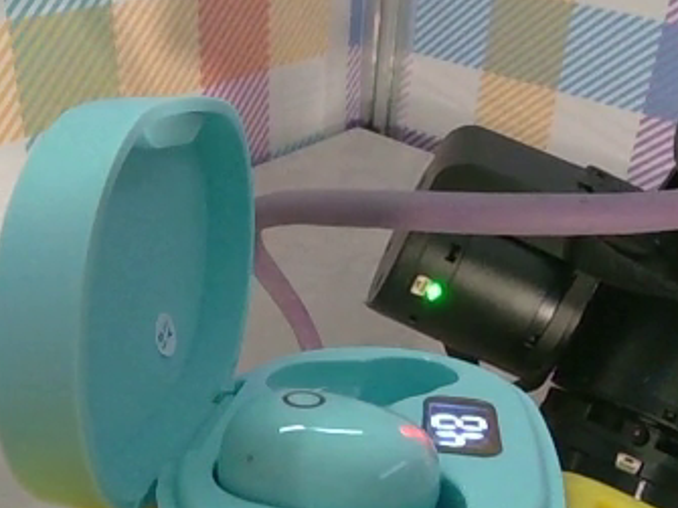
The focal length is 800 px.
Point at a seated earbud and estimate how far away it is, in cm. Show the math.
Position in the image: (334, 458)
Endpoints: (228, 426), (438, 492)
Size in pixels = √((438 - 228)² + (492 - 426)²) = 220 px
True size ≈ 2.0 cm
Distance from the camera = focal length · true size / size in pixels = 800 · 2.0 / 220 = 7.3 cm
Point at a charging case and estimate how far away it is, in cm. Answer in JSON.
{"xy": [122, 262], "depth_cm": 7.9}
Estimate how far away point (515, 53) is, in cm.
81.8
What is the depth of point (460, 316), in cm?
24.8
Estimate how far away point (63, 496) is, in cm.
6.6
